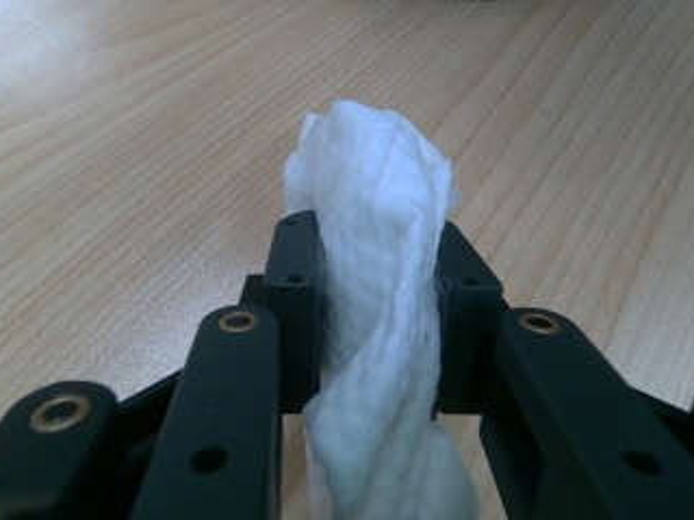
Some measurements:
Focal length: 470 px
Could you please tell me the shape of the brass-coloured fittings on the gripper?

Round, like rings.

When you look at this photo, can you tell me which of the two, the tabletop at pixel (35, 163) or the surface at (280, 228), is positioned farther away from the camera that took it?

the tabletop at pixel (35, 163)

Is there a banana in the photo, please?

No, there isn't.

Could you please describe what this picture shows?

A black two-fingered gripper is holding a crumpled, soft white tissue-like material above a light wood-grain surface.

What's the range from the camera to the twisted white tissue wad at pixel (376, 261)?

3.5 inches

